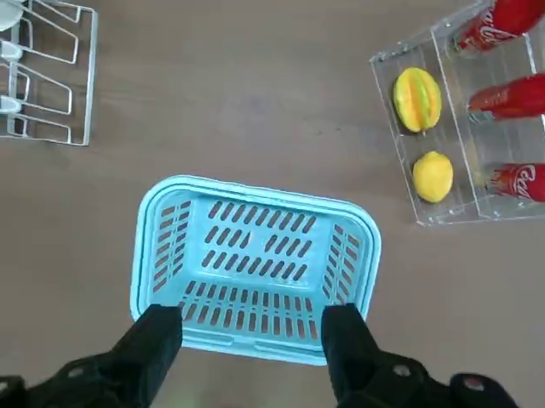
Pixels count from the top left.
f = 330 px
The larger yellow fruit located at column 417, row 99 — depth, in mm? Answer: 523 millimeters or so.
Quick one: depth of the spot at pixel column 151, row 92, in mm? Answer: It's 572 millimeters away.
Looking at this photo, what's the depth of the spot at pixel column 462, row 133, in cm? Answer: Looks like 59.0 centimeters.
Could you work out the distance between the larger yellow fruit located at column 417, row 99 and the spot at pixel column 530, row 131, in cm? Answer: That's roughly 23.1 centimeters.
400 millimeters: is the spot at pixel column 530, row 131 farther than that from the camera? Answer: Yes
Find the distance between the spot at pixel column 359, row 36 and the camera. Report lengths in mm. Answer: I'd say 562 millimeters.
